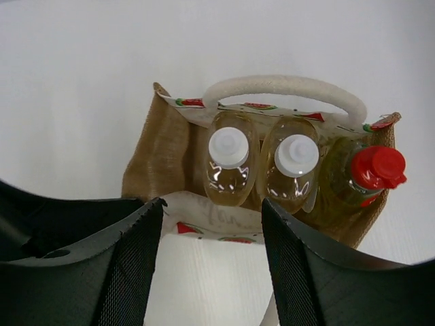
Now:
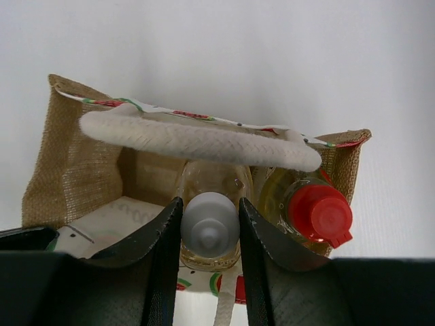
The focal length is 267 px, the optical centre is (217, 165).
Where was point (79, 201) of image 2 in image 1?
[157, 184]
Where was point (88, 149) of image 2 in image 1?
[165, 145]
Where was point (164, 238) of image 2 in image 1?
on the gripper
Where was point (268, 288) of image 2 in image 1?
on the gripper
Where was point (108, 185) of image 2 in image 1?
[174, 178]
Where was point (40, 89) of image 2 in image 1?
[117, 111]
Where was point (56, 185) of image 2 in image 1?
[145, 167]
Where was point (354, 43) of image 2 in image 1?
[374, 67]
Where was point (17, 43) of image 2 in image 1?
[103, 77]
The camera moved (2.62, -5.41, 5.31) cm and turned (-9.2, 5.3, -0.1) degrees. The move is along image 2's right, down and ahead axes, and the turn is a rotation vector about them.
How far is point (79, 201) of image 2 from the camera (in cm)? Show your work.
In image 1: (157, 184)
Lens distortion: small
Corrected for the turn = (157, 184) rotated by (9.2, -5.3, 0.1) degrees = (130, 141)
Disparity in y = 141 - 201 = -60 px
Pixels from centre = 141 - 165 = -24 px
Depth = (focal length × move down - pixels from centre × move ahead) / disparity = (267 × (-5.41) - (-24) × 5.31) / (-60) = (-1444.47 - (-127.44)) / (-60) = -1317.03 / (-60) = 22.0 cm
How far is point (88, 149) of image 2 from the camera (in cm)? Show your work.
In image 1: (165, 145)
Lens distortion: small
Corrected for the turn = (165, 145) rotated by (9.2, -5.3, 0.1) degrees = (137, 100)
Disparity in x = 137 - 88 = 49 px
Pixels from centre = 137 - 217 = -80 px
Depth = (focal length × move right - pixels from centre × move ahead) / disparity = (267 × 2.62 - (-80) × 5.31) / 49 = (699.54 - (-424.8)) / 49 = 1124.34 / 49 = 22.9 cm
